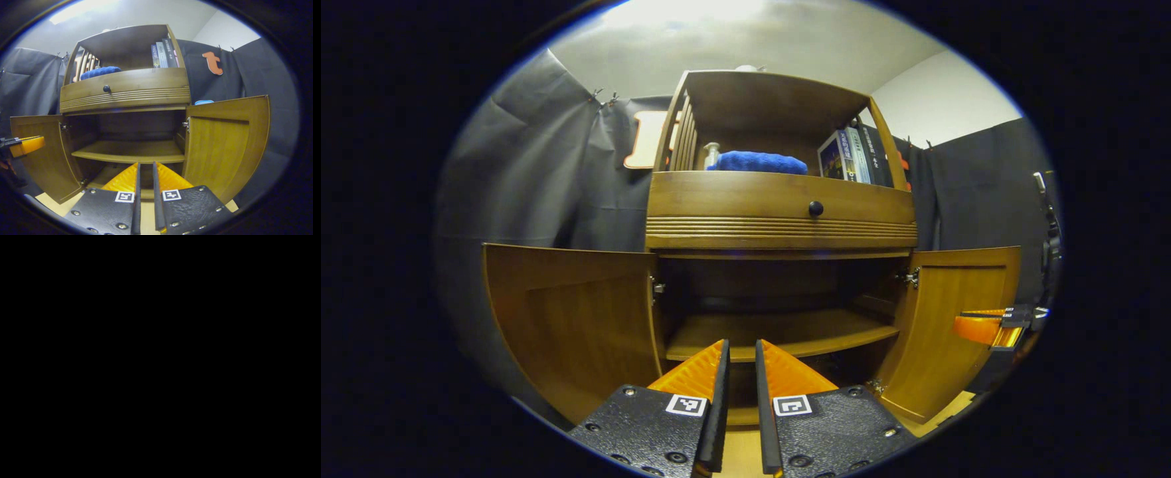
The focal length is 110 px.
- Calculate the distance from the spot at pixel [60, 78] to the inner shelf at [130, 152]. Give it in metres. Reply in plain English.
- Straight-line distance, the spot at pixel [60, 78] to the inner shelf at [130, 152]: 1.017 m.
- Calculate the distance from the spot at pixel [84, 131] to the spot at pixel [173, 111]. Give it in metres. Reply in plain English.
- Straight-line distance, the spot at pixel [84, 131] to the spot at pixel [173, 111]: 0.555 m.
- Calculate the distance from the spot at pixel [91, 155] to the spot at pixel [181, 57]. Give it in metres. Reply in plain English.
- Straight-line distance, the spot at pixel [91, 155] to the spot at pixel [181, 57]: 0.635 m.
- Calculate the distance from the spot at pixel [77, 67] to the spot at pixel [100, 184]. Give it in metres. Reply in plain English.
- Straight-line distance, the spot at pixel [77, 67] to the spot at pixel [100, 184]: 1.148 m.
